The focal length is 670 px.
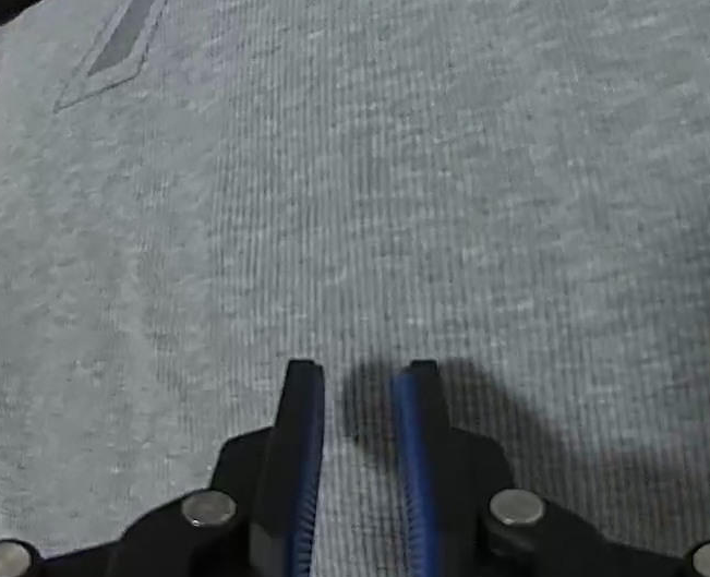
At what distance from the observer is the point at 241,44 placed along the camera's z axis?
0.18m

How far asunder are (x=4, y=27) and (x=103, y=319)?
17.7 centimetres

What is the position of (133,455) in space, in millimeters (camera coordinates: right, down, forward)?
(-61, 47, 176)

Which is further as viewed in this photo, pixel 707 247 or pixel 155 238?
pixel 155 238

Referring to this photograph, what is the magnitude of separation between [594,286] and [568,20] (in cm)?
5.8

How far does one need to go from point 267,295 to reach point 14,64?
18.5 cm

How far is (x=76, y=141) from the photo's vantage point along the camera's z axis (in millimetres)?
214

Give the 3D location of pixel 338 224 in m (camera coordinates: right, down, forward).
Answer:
(-0.004, -0.015, 0.153)

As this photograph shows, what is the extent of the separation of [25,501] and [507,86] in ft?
0.64

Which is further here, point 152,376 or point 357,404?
point 152,376

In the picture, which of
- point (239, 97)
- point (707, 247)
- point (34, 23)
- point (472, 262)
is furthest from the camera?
point (34, 23)

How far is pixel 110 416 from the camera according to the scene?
0.18 m

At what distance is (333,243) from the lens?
153 mm

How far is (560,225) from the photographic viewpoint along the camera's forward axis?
126 mm

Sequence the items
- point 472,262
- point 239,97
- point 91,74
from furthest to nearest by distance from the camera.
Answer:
point 91,74, point 239,97, point 472,262

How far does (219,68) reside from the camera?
0.18 m

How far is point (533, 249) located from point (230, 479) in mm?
74

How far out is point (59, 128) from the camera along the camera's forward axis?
0.22 metres

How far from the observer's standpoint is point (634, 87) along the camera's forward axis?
0.12 meters

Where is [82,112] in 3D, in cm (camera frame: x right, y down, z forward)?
(-9.6, -5.9, 21.5)

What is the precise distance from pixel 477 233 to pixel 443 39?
0.158 ft

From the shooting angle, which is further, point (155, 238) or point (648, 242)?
point (155, 238)

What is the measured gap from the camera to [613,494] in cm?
11.3
